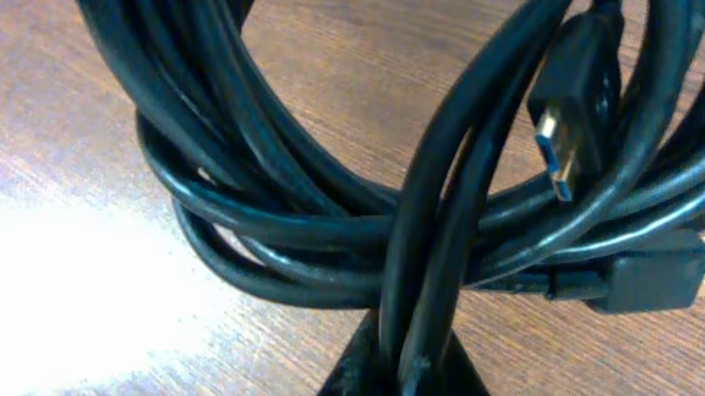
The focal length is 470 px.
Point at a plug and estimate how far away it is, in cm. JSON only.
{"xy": [574, 97], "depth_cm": 7.0}
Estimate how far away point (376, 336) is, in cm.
8.0
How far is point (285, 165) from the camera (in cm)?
8.4
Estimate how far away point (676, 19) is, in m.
0.072
